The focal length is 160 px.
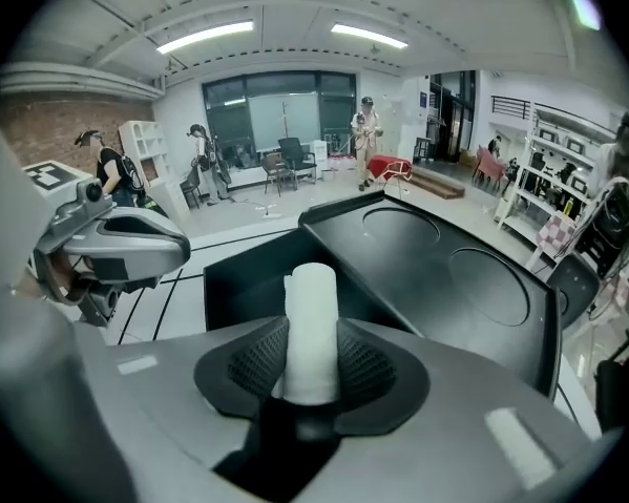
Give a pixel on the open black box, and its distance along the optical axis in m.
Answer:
[237,279], 0.162 m

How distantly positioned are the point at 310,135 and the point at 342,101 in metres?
1.22

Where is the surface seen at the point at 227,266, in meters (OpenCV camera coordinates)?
(-0.087, 0.015, 0.147)

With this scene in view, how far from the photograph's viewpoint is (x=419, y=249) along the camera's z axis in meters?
0.13

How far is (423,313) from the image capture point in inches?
3.29

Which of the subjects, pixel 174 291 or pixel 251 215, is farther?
pixel 251 215

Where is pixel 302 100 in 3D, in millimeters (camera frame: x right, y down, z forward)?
(-273, -3470, 2763)

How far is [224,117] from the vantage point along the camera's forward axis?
8.535ft

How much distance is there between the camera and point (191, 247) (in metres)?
0.28

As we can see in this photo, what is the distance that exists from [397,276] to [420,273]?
0.02m

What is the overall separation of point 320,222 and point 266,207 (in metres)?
2.44

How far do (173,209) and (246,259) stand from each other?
3152 mm

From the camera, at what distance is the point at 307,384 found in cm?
7.8

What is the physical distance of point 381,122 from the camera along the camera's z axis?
280.0cm

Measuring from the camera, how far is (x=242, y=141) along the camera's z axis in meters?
3.03

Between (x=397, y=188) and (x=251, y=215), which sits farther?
(x=397, y=188)

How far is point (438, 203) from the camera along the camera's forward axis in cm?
219.4

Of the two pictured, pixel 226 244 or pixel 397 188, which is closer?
pixel 226 244

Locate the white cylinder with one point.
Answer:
[313, 296]
